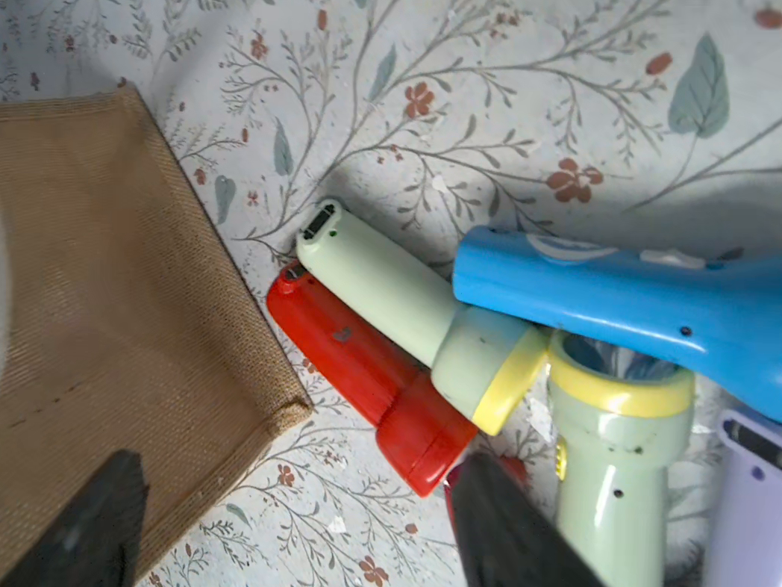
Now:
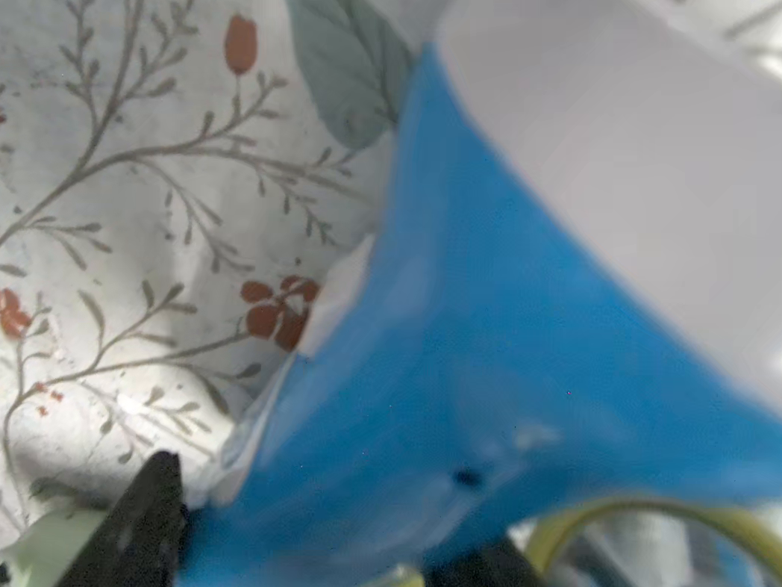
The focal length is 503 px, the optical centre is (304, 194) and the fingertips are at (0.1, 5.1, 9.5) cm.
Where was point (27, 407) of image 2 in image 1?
[372, 153]
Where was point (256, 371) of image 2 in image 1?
[530, 202]
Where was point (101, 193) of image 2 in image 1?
[532, 80]
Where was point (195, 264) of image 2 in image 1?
[549, 137]
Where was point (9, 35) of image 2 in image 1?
out of view
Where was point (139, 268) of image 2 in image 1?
[516, 122]
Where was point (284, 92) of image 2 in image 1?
[661, 92]
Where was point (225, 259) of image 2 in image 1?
[567, 142]
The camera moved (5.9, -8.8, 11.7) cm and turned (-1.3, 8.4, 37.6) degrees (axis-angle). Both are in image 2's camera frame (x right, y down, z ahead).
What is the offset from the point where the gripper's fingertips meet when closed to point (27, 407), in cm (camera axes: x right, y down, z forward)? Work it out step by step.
In image 1: (372, 153)
Lens distortion: small
Without the rotation = (372, 153) rotated by (1.3, -8.4, -37.6) degrees = (260, 133)
Disparity in y = 133 − 407 = -274 px
Pixels from centre = 133 − 194 = -61 px
Depth = (focal length × move down − pixels from centre × move ahead) ÷ disparity = (503 × (-8.8) − (-61) × 11.7) ÷ (-274) = (-4426.4 − (-713.7)) ÷ (-274) = -3712.7 ÷ (-274) = 13.5 cm
Right of the camera ≈ -7.4 cm
Down from the camera ≈ 5.4 cm
From the fingertips = (right, down, depth) − fingertips = (-7.4, 5.4, 13.5) − (0.1, 5.1, 9.5) = (-7.5, 0.3, 4.0) cm
Would closing now pinch that exact spot? no
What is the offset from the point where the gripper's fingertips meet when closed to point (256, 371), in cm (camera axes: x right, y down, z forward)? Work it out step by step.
In image 1: (530, 202)
Lens distortion: small
Without the rotation = (530, 202) rotated by (1.3, -8.4, -37.6) degrees = (409, 81)
Disparity in y = 81 − 371 = -290 px
Pixels from centre = 81 − 194 = -113 px
Depth = (focal length × move down − pixels from centre × move ahead) ÷ disparity = (503 × (-8.8) − (-113) × 11.7) ÷ (-290) = (-4426.4 − (-1322.1)) ÷ (-290) = -3104.3 ÷ (-290) = 10.7 cm
Right of the camera ≈ -1.0 cm
Down from the camera ≈ 3.5 cm
From the fingertips = (right, down, depth) − fingertips = (-1.0, 3.5, 10.7) − (0.1, 5.1, 9.5) = (-1.1, -1.6, 1.2) cm
Would closing now pinch that exact spot? no
